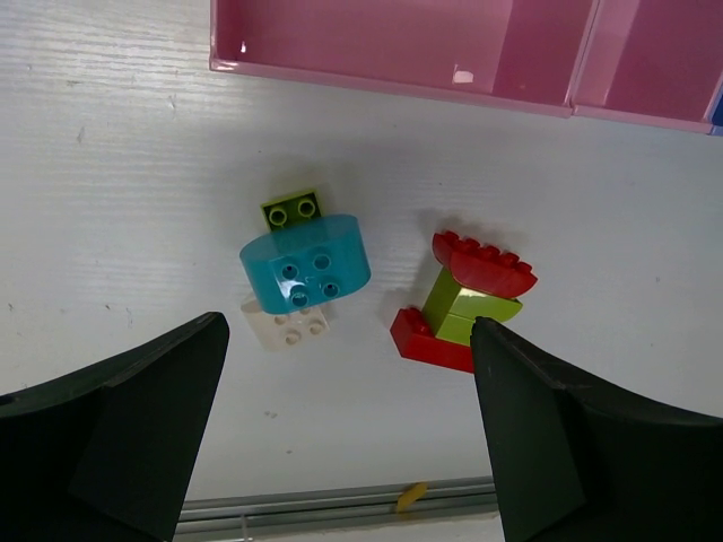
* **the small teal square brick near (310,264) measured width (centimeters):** 6.0
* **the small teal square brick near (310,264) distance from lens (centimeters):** 21.5
